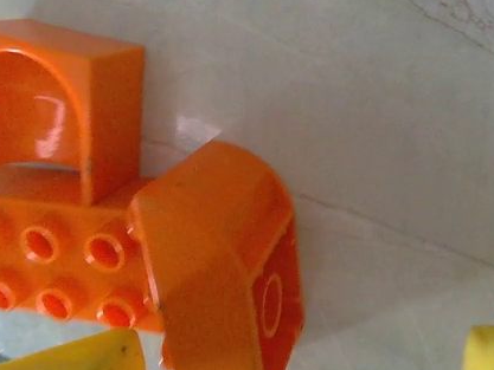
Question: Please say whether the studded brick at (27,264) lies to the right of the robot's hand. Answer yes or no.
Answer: No

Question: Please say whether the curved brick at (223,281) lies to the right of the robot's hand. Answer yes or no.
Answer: No

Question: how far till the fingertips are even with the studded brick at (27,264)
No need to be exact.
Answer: ~0.02 metres

